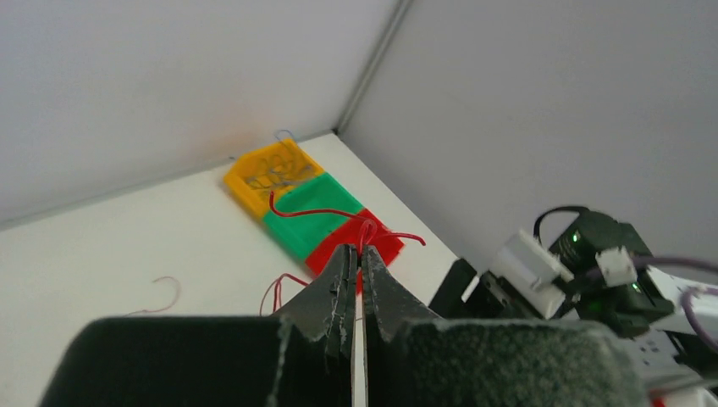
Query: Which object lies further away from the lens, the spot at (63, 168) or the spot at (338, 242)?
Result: It's the spot at (338, 242).
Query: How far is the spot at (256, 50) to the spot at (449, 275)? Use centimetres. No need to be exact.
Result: Close to 55 centimeters.
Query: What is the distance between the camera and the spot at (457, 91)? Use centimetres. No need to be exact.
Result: The depth is 85 centimeters.
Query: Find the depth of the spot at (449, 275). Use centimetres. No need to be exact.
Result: Looks like 33 centimeters.
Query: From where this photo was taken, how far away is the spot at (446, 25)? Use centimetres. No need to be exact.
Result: It's roughly 81 centimeters from the lens.
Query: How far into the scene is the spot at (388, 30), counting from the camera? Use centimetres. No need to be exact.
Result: About 90 centimeters.
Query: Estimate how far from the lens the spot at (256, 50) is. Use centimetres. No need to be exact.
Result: That's 66 centimeters.
